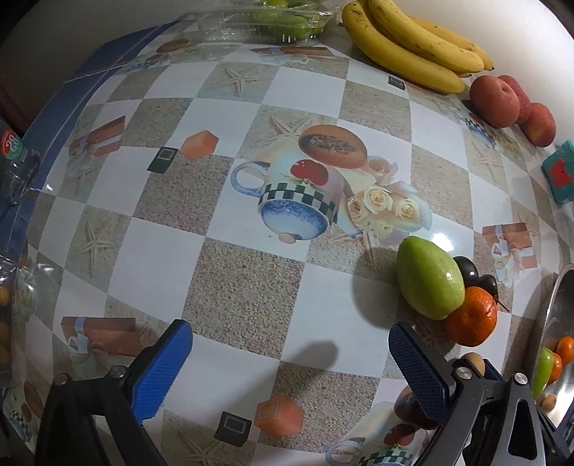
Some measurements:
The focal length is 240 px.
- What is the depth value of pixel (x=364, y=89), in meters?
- roughly 0.192 meters
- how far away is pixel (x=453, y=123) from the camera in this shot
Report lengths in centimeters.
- roughly 18.7 centimeters
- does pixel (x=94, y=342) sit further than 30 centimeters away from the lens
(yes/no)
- no
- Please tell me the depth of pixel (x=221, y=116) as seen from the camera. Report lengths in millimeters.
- roughly 178 millimeters
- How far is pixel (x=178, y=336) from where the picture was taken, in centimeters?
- roughly 8.8 centimeters
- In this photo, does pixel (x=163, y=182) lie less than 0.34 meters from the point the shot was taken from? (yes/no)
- yes
